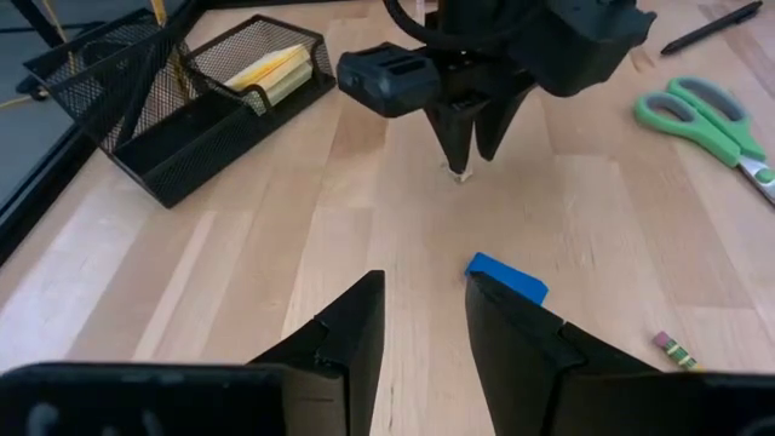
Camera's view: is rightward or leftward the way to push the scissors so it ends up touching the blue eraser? Leftward.
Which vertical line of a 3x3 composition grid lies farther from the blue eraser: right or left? Left.
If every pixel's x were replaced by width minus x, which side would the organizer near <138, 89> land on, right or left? Right.
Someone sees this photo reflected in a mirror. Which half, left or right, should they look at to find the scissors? Left.
